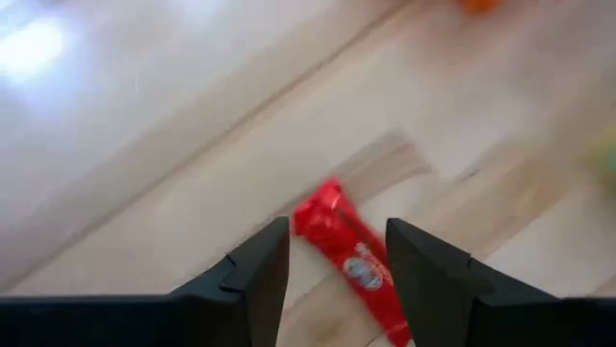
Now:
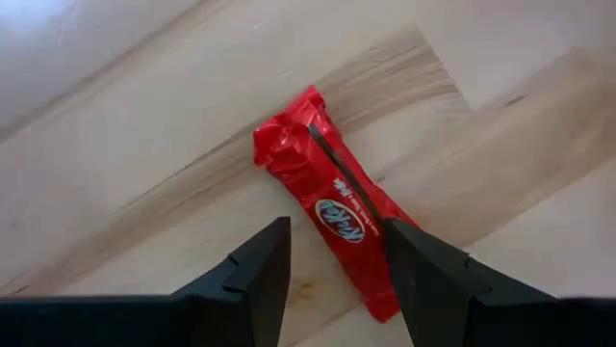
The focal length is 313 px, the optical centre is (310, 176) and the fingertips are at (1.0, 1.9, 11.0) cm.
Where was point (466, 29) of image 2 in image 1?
[433, 126]
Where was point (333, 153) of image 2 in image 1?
[353, 225]
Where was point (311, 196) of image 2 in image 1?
[340, 256]
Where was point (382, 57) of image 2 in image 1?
[376, 150]
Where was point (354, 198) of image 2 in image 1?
[373, 255]
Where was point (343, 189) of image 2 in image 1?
[364, 250]
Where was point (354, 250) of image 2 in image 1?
[375, 294]
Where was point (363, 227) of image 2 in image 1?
[381, 276]
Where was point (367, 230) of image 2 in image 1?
[384, 279]
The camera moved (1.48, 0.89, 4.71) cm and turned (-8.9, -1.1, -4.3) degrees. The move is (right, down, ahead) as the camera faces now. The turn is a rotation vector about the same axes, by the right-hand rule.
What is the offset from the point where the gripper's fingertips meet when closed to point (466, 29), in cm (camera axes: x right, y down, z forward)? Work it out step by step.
Match in image 1: (433, 126)
Lens distortion: small
Corrected for the turn = (433, 126) rotated by (8.9, 1.1, 4.3) degrees = (450, 84)
Shift in y = 84 - 29 = 55 px
Pixels from centre = 84 - 176 = -92 px
Depth = (focal length * move down - pixels from centre * move ahead) / shift = (313 * 0.89 - (-92) * 4.71) / 55 = (278.57 - (-433.32)) / 55 = 711.89 / 55 = 12.9 cm
Right of the camera = (x - centre x) * depth / focal length = (466 - 310) * 12.9 / 313 = 6.4 cm
Down from the camera = (y - centre y) * depth / focal length = (29 - 176) * 12.9 / 313 = -6.1 cm
Offset = (right, down, depth) - fingertips = (6.4, -6.1, 12.9) - (1.0, 1.9, 11.0) = (5.4, -8.0, 1.9) cm
Is that point where the fingertips would close? no
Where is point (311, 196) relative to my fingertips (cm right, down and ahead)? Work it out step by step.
Match in image 1: (340, 256)
Lens distortion: small
Corrected for the turn = (340, 256) rotated by (8.9, 1.1, 4.3) degrees = (341, 208)
Shift in x = 341 - 311 = 30 px
Pixels from centre = 341 - 310 = 31 px
Depth = (focal length * move right - pixels from centre * move ahead) / shift = (313 * 1.48 - 31 * 4.71) / 30 = (463.24 - 146.01) / 30 = 317.23 / 30 = 10.6 cm
Right of the camera = (x - centre x) * depth / focal length = (311 - 310) * 10.6 / 313 = 0.0 cm
Down from the camera = (y - centre y) * depth / focal length = (196 - 176) * 10.6 / 313 = 0.7 cm
Offset = (right, down, depth) - fingertips = (0.0, 0.7, 10.6) - (1.0, 1.9, 11.0) = (-1.0, -1.2, -0.4) cm
Is that point where the fingertips would close? maybe
